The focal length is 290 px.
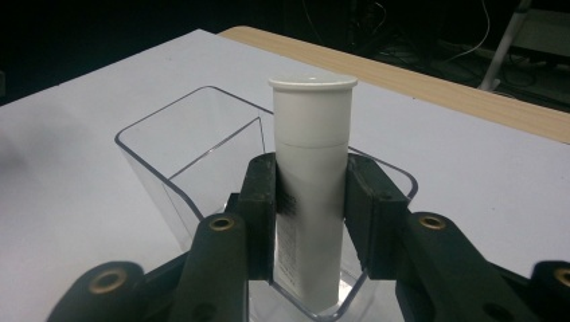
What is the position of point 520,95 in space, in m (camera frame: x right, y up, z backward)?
(1.181, 0.323, -1.447)

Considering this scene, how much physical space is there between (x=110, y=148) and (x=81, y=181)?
48 mm

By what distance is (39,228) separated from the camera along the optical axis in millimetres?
234

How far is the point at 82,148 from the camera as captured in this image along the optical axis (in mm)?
306

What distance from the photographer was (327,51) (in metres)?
0.471

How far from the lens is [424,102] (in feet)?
1.047

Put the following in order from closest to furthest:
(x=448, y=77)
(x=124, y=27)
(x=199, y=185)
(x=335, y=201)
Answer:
(x=335, y=201) → (x=199, y=185) → (x=124, y=27) → (x=448, y=77)

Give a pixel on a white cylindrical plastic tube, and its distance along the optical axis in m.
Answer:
[312,175], 0.091 m

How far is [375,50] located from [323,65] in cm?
159.0

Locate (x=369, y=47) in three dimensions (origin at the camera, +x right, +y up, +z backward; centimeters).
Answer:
(51.8, 69.2, -178.1)

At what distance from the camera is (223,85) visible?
1.244 feet

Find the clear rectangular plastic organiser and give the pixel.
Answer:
(195,157)

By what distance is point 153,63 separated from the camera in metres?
0.442

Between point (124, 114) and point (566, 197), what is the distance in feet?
1.414

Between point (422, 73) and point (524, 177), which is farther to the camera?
point (422, 73)

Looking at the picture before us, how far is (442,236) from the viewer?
6.4 cm

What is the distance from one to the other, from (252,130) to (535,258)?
19.8cm

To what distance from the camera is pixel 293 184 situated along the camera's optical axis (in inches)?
3.70

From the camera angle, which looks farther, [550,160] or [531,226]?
[550,160]
